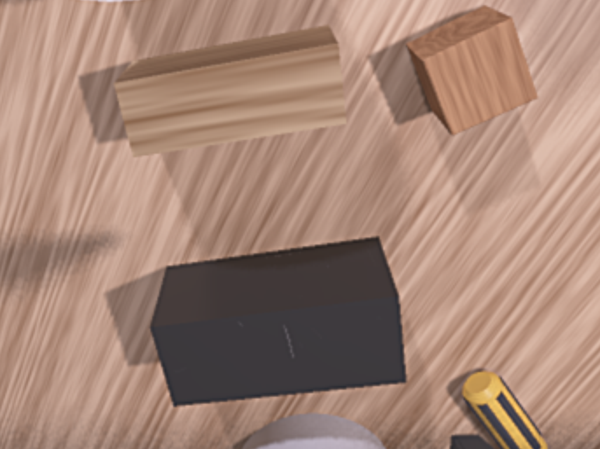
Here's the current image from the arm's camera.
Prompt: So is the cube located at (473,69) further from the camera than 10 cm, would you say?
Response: Yes.

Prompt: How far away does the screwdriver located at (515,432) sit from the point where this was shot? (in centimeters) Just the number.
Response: 33.8

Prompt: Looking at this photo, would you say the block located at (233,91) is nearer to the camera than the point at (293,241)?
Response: Yes.

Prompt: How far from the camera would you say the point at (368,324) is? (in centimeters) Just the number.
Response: 26.6

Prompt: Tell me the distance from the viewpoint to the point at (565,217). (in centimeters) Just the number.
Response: 30.8

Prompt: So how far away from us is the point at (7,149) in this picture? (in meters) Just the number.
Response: 0.278

